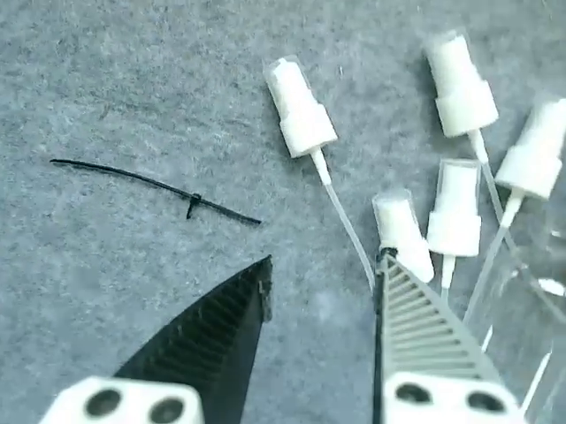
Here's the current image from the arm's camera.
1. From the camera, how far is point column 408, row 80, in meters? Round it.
0.19m from the camera.
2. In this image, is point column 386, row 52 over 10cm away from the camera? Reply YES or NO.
YES.
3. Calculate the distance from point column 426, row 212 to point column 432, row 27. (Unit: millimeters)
Roughly 85mm.
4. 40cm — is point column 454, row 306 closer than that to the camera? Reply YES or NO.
YES.
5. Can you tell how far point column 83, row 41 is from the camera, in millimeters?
Point column 83, row 41 sits about 194mm away.
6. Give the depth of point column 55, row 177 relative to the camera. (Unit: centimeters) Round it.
That's 20cm.
